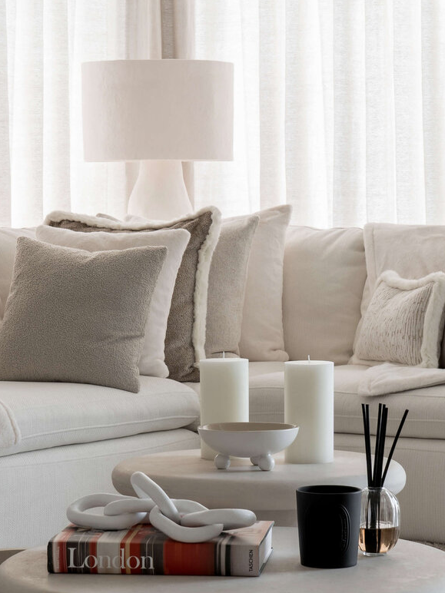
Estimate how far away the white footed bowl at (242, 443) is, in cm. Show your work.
Opposite edges: (199, 433), (297, 437)
Real size ≈ 18.3 cm
Apparent size = √((297 - 199)² + (437 - 433)²) = 98 px
Focal length ≈ 1400 px
Depth = focal length × real size / apparent size = 1400 × 18.3 / 98 = 261.4 cm
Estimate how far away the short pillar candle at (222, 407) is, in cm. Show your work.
Opposite edges: (211, 358), (213, 459)
Real size ≈ 21.0 cm
Apparent size = √((213 - 211)² + (459 - 358)²) = 101 px
Depth = focal length × real size / apparent size = 1400 × 21.0 / 101 = 291.1 cm
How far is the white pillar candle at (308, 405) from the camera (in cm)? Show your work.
Opposite edges: (309, 359), (308, 463)
Real size ≈ 21.0 cm
Apparent size = √((309 - 308)² + (463 - 359)²) = 104 px
Depth = focal length × real size / apparent size = 1400 × 21.0 / 104 = 282.7 cm
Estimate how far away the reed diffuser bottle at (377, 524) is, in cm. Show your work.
Opposite edges: (382, 486), (377, 553)
Real size ≈ 10.8 cm
Apparent size = √((382 - 377)² + (553 - 486)²) = 67 px
Depth = focal length × real size / apparent size = 1400 × 10.8 / 67 = 225.7 cm
